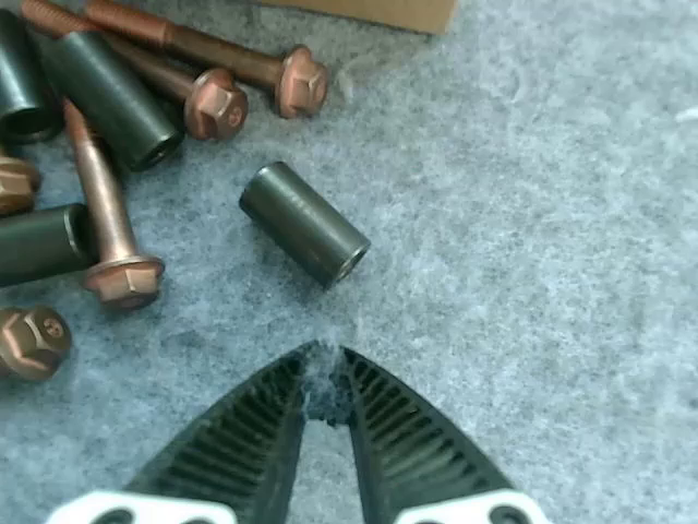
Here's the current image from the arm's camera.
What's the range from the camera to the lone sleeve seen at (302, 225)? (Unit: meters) 0.127 m
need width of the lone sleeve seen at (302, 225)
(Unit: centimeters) 1.7 cm
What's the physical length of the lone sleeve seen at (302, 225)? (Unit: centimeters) 3.5 cm
